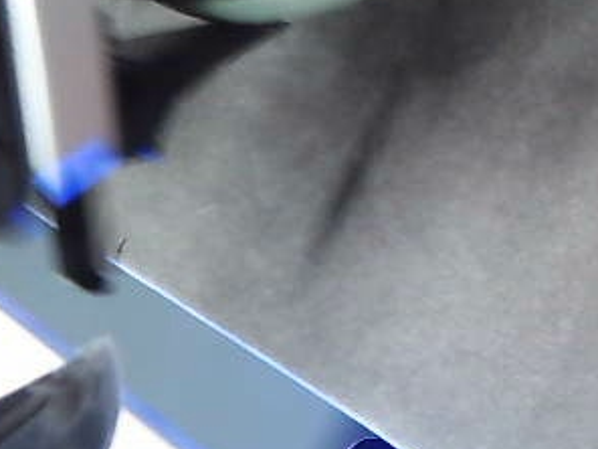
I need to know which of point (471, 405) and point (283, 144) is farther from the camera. Point (283, 144).
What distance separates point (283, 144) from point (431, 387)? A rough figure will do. 13 cm.
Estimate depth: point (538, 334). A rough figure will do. 34 cm.
